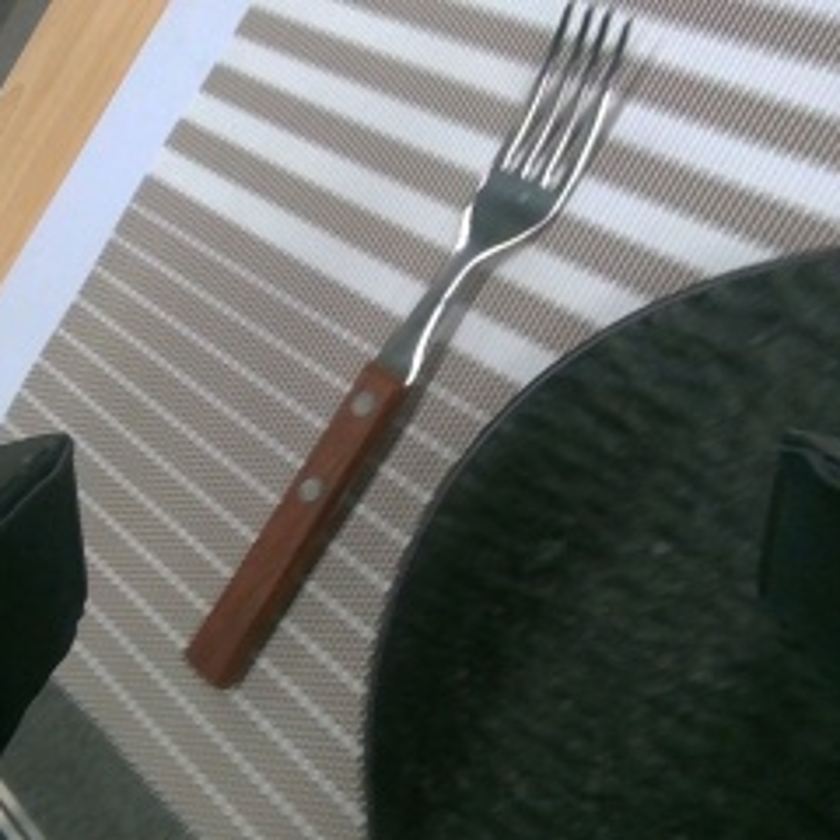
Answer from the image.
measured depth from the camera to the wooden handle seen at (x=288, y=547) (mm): 205
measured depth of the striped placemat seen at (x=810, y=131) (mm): 179
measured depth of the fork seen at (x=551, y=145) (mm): 206
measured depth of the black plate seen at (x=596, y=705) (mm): 160
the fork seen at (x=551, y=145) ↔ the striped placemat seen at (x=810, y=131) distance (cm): 6.1
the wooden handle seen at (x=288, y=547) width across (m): 0.015
